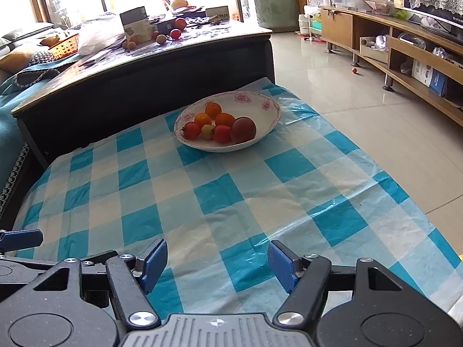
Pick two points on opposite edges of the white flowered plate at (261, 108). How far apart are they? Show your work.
Actual size ~ 18.0 cm
Edge pixels: (173, 130), (280, 113)
Size in the image = sqrt((280 - 173)**2 + (130 - 113)**2) = 108 px
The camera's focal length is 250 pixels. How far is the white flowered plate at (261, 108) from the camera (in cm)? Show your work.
Distance from the camera = focal length * actual size / size in the image = 250 * 18.0 / 108 = 41.7 cm
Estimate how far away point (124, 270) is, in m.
0.081
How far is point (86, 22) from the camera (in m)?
0.829
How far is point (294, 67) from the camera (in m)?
1.498
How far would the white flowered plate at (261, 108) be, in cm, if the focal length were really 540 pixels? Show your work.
Distance from the camera = focal length * actual size / size in the image = 540 * 18.0 / 108 = 90.0 cm
